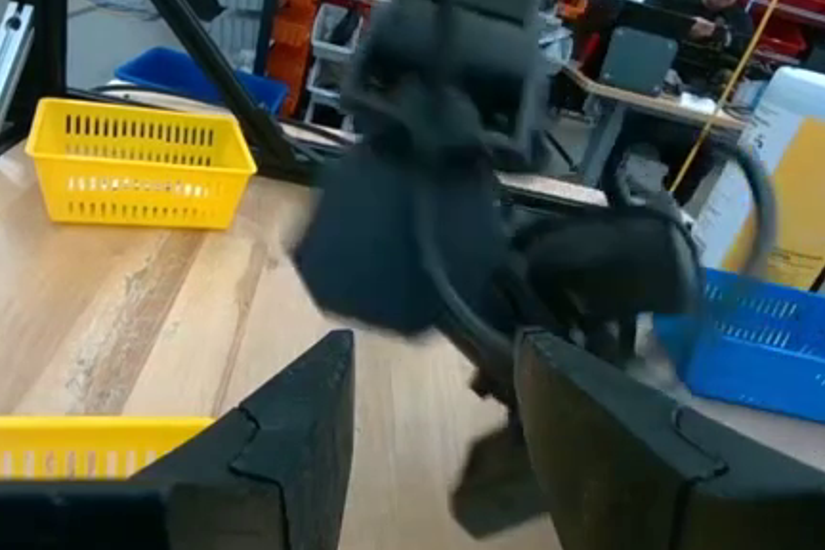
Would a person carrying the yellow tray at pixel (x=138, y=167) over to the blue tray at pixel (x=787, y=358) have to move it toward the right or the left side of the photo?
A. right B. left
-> A
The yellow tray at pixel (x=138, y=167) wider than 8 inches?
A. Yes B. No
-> B
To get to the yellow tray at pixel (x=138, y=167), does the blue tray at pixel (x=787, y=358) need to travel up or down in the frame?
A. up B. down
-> A
